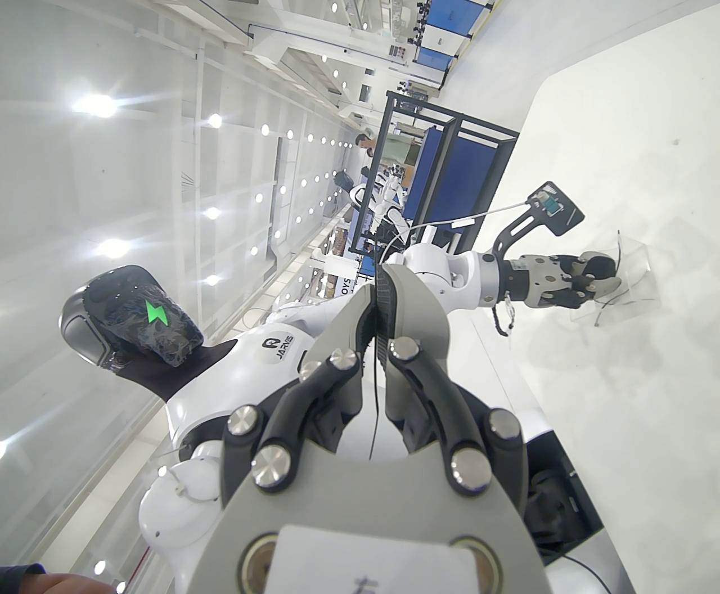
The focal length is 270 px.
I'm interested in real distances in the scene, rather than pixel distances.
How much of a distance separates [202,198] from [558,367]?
4538mm

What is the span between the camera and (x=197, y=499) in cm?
32.3

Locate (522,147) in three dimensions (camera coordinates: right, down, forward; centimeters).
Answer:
(43.8, -37.5, 72.2)

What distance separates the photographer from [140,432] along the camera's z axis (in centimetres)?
352.2

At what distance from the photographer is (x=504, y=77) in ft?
9.54

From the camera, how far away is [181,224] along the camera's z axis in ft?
11.75

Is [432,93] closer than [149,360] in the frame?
No

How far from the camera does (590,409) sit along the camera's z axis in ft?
1.11

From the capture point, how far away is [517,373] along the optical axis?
58.16 inches

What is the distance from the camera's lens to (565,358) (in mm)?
403

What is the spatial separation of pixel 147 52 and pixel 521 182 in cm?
393.2

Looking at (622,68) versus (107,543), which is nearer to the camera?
(622,68)

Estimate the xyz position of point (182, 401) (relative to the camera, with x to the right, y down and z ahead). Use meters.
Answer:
(-0.327, 0.212, 0.470)

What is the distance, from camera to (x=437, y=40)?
461.1 cm

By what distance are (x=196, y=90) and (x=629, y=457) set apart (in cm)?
469.3

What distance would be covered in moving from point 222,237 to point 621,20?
498.7 centimetres

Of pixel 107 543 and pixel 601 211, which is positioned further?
pixel 107 543

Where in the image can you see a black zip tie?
(377,382)
